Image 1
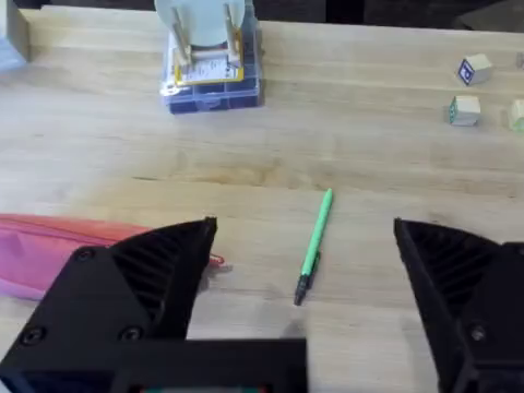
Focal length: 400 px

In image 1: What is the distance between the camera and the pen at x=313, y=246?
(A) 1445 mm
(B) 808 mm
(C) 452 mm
C
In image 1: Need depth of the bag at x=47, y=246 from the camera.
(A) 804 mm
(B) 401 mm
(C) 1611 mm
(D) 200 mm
B
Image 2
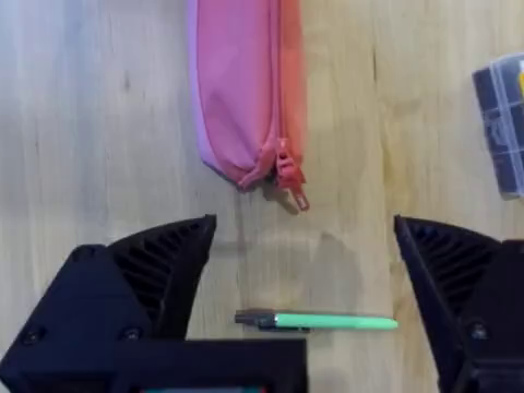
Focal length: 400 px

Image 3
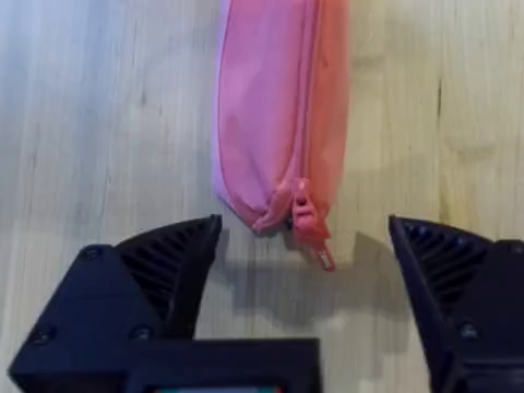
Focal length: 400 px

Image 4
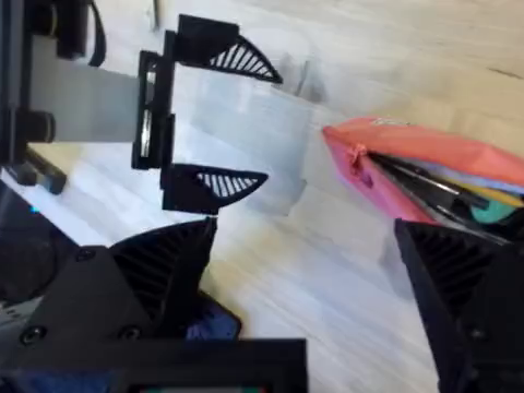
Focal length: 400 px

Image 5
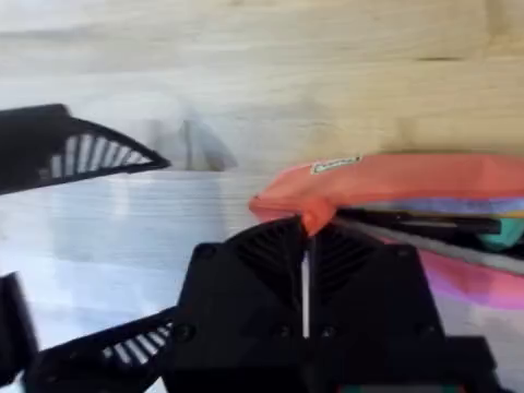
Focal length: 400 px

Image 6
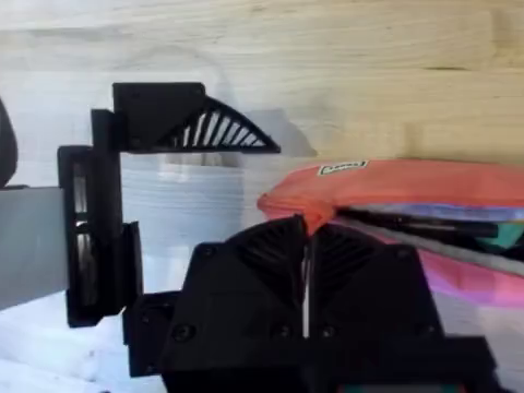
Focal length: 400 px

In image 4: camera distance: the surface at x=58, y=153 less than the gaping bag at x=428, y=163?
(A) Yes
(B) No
B
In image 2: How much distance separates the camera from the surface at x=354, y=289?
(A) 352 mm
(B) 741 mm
A
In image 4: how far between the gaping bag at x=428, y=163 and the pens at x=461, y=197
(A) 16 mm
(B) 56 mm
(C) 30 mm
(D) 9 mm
B
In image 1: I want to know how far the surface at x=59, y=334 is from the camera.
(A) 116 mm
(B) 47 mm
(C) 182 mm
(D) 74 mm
A
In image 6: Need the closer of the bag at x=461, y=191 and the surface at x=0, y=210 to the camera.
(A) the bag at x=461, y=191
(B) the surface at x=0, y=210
B
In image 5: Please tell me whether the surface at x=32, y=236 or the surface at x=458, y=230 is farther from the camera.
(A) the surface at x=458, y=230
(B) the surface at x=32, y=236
B
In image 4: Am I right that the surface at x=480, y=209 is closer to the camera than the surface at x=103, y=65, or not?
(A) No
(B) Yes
B
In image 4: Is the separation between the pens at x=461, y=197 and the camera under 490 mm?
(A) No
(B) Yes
B
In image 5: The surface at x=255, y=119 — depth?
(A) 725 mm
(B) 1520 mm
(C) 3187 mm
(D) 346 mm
D
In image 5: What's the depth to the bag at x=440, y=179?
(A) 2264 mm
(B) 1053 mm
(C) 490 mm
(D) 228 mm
D
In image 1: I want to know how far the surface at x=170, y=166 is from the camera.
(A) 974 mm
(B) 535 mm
B
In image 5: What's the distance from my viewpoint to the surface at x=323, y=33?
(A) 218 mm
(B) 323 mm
B
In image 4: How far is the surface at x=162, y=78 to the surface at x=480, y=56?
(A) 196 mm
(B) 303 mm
B
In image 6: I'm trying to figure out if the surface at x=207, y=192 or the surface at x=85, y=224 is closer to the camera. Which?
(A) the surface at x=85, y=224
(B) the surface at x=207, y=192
A
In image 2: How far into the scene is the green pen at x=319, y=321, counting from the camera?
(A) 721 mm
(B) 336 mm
B
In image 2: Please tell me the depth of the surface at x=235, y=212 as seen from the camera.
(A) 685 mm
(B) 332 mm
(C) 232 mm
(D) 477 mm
B
